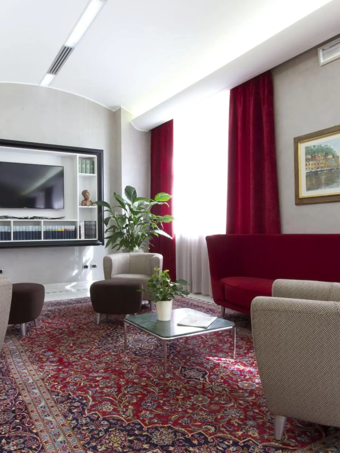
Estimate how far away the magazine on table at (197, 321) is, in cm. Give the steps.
Edges: (177, 324), (217, 317)
Real span ≈ 29.3 cm
Span in the image = √((217 - 177)² + (324 - 317)²) = 41 px
Focal length ≈ 380 px
Depth = focal length · real span / span in the image = 380 · 29.3 / 41 = 271.6 cm
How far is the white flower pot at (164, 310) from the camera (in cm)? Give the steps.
Edges: (163, 300), (163, 321)
Real span ≈ 15.4 cm
Span in the image = 321 - 300 = 21 px
Depth = focal length · real span / span in the image = 380 · 15.4 / 21 = 278.7 cm
